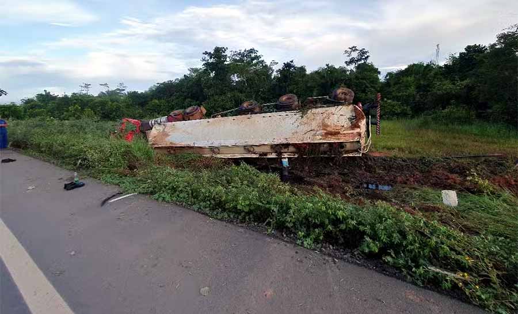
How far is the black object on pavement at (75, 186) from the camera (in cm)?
439.8
